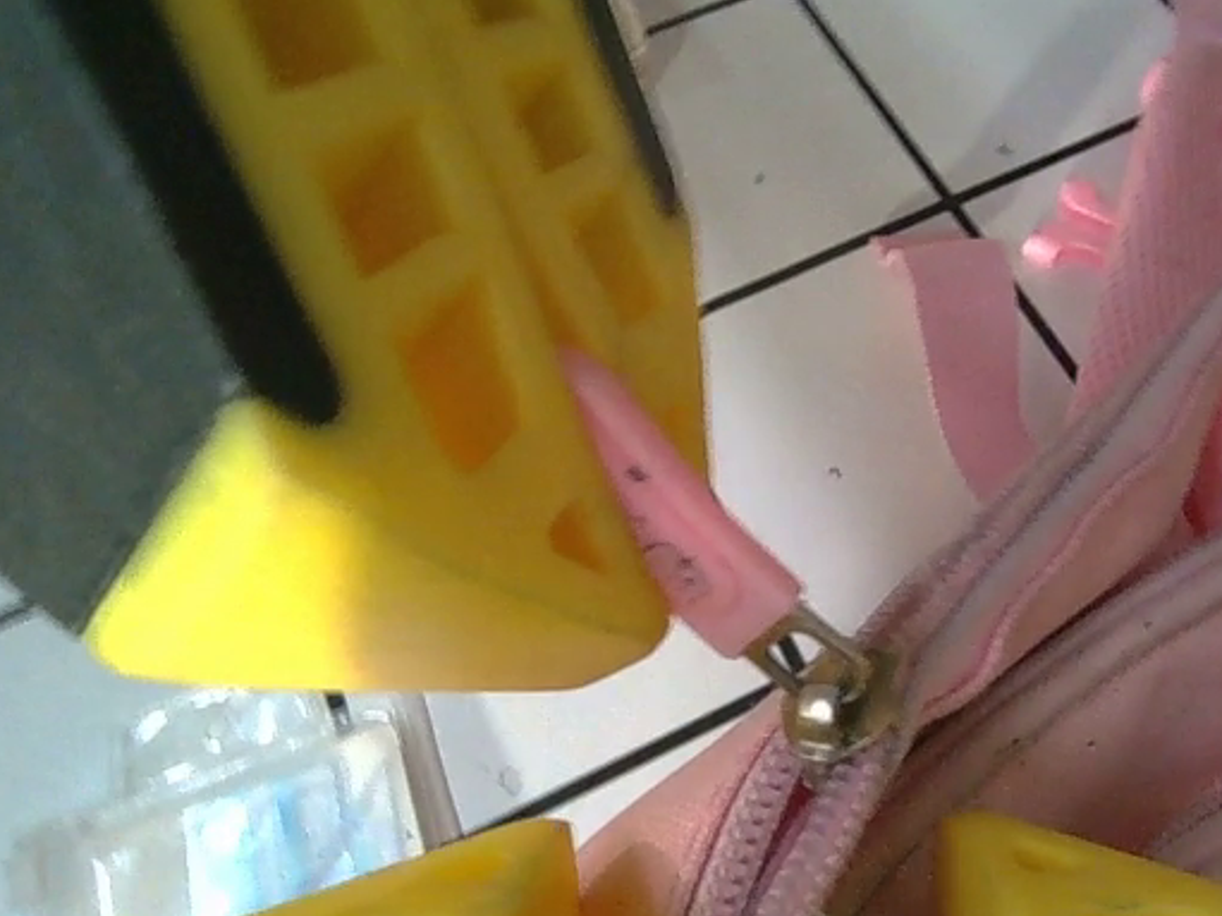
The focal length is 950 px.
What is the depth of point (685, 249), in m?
0.087
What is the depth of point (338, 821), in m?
0.205
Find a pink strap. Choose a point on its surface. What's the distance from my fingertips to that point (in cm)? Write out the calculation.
Where the fingertips would meet: pixel (751, 865), depth ~ 9.3 cm
Pink strap: pixel (957, 281), depth ~ 25.5 cm
Forward = object depth - fingertip depth = 25.5 - 9.3 = 16.2 cm
Right of the fingertips ~ 5.9 cm
Down from the fingertips ~ -9.8 cm
Total distance = sqrt(forward**2 + right**2 + down**2) = sqrt(16.2**2 + 5.9**2 + (-9.8)**2) = 19.8 cm
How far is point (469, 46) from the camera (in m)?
0.066
